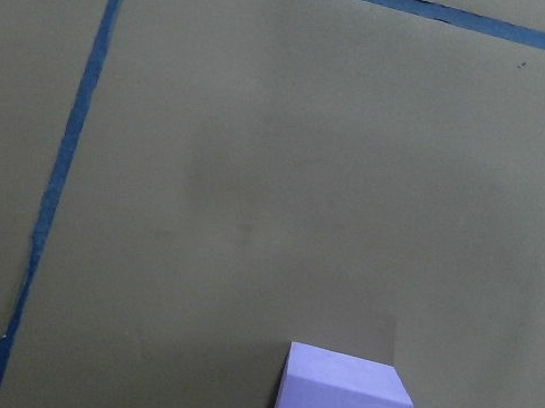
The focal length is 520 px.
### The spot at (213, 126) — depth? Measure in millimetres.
305 millimetres from the camera.

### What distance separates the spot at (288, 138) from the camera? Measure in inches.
Estimated at 11.9 inches.

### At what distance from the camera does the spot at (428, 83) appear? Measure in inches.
Roughly 11.6 inches.

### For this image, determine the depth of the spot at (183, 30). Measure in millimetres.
Around 308 millimetres.

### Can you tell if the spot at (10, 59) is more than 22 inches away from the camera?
No.

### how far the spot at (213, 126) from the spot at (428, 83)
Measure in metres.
0.129 metres or so.

